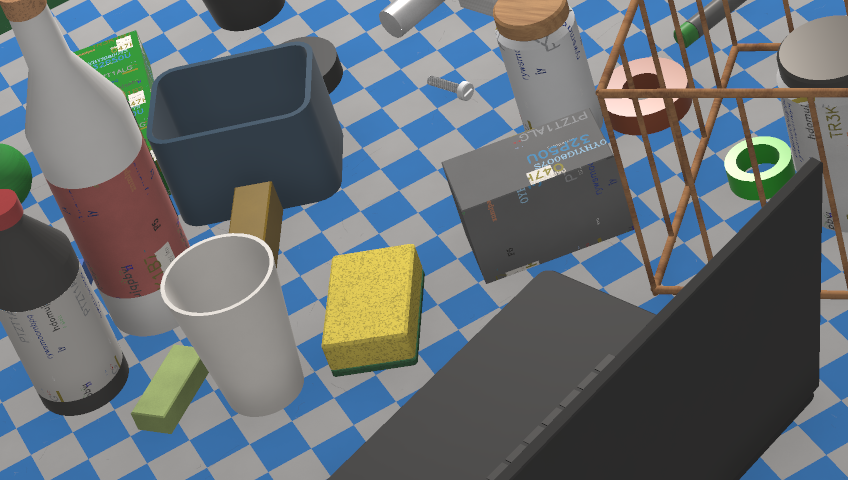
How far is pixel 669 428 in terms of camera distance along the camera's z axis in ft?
5.012

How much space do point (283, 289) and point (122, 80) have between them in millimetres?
292

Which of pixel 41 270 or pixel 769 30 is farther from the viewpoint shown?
pixel 769 30

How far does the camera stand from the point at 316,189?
6.465 feet

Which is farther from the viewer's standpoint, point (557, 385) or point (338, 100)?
point (338, 100)

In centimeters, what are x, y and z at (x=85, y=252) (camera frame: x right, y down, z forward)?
(-24.8, 0.9, 187.2)

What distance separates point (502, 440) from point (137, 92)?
0.530m

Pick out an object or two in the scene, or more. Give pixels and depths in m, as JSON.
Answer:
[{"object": "sponge", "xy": [373, 310], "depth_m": 1.820}, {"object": "bottle", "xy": [98, 173], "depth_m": 1.810}]

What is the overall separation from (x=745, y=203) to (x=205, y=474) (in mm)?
435

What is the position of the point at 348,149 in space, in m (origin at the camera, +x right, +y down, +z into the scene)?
(-0.060, -0.072, 2.017)

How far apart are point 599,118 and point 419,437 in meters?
0.332

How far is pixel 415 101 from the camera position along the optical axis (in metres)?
2.041

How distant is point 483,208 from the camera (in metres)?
1.813

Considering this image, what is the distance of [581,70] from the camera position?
6.246 feet

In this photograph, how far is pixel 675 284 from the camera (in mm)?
1806

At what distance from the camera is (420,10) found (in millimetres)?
2104

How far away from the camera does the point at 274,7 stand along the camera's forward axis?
7.130 ft

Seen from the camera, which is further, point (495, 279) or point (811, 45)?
point (495, 279)
